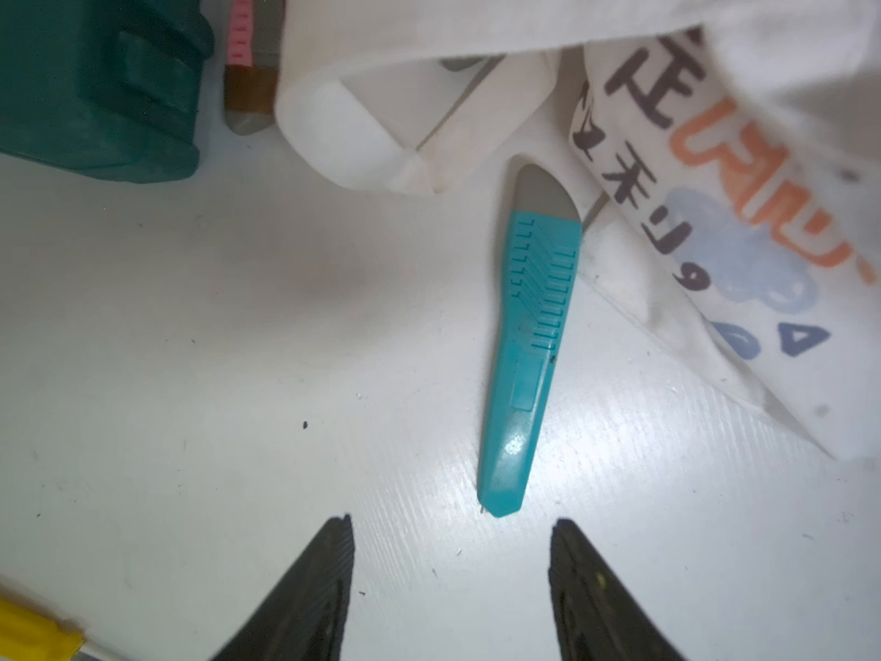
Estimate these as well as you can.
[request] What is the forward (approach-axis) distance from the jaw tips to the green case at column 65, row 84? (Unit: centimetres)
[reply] Still 7.8 centimetres.
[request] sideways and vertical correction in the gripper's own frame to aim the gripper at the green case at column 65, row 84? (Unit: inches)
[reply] Go 4.9 inches left and 4.0 inches up.
